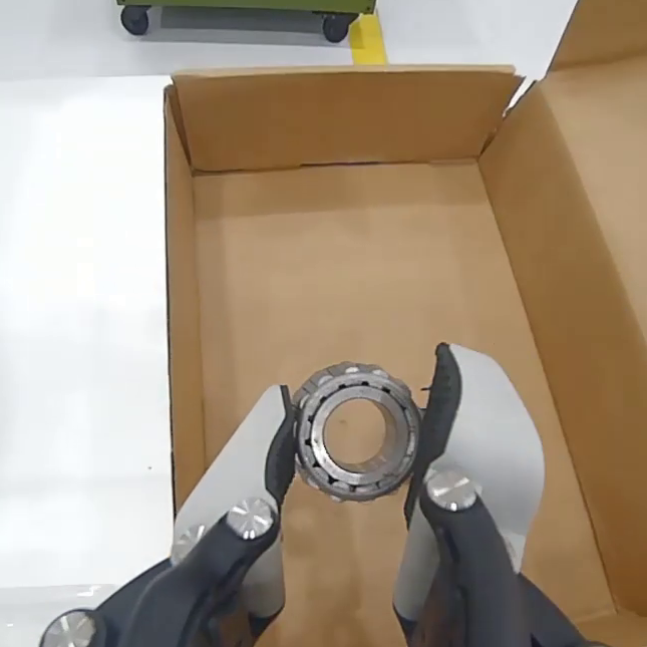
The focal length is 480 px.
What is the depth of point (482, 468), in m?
0.091
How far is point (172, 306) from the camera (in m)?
0.217
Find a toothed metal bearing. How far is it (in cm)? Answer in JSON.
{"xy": [343, 383], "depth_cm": 12.1}
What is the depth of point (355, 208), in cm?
30.8
